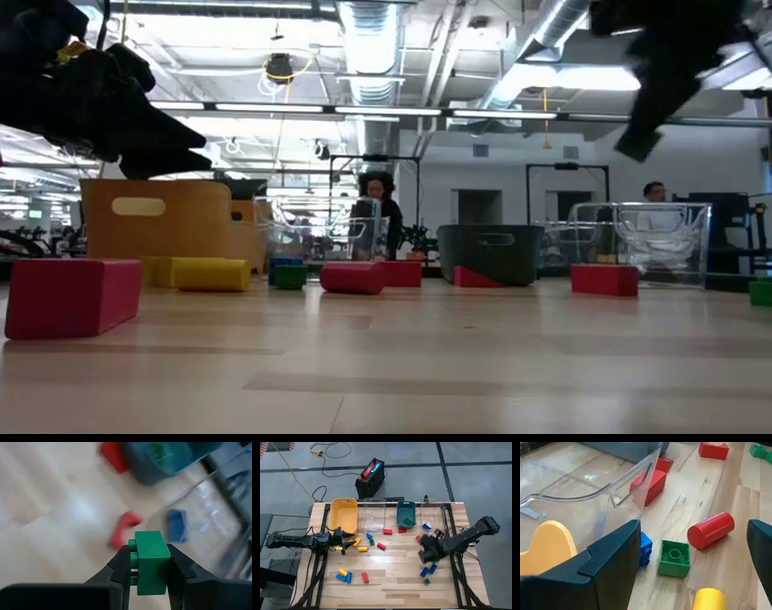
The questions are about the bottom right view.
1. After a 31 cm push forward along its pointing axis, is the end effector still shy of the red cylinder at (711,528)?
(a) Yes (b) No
b
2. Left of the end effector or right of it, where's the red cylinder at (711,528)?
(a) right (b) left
a
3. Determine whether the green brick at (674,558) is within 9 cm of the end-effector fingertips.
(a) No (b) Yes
a
